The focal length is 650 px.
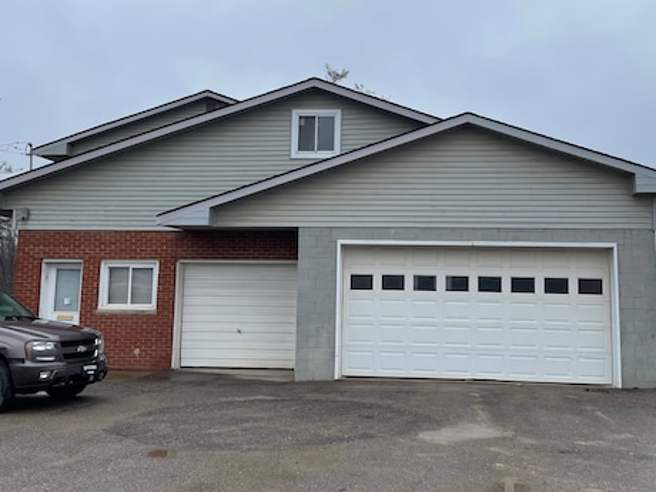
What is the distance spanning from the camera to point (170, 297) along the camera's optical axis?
13.7m

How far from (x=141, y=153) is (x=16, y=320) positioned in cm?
546

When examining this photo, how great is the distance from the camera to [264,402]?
9933 mm

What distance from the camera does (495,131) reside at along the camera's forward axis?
463 inches

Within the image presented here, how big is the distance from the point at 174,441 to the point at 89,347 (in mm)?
2909

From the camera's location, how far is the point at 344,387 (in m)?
11.3

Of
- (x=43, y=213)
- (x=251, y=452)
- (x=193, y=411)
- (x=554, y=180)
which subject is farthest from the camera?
(x=43, y=213)

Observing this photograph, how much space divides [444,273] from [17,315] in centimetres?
712

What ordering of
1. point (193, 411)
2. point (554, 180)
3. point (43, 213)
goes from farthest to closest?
point (43, 213) > point (554, 180) > point (193, 411)

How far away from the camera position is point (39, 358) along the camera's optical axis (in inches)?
352

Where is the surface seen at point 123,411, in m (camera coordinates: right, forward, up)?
(-2.81, 9.30, -2.28)

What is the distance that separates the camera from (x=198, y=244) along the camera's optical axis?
13835 mm

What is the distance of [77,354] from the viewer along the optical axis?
9.47 metres

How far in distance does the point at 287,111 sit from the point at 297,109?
9.1 inches

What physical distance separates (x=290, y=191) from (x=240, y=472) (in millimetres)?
6920

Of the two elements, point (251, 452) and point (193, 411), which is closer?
point (251, 452)

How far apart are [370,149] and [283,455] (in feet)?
21.4

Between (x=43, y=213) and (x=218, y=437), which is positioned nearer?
(x=218, y=437)

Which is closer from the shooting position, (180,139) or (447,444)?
(447,444)

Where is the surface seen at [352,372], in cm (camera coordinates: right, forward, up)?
(47, 1221, -235)

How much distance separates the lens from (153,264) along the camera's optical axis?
14.0 meters

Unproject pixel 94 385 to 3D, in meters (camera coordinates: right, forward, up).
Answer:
(-4.01, 11.68, -2.41)

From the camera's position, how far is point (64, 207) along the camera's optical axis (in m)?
14.2
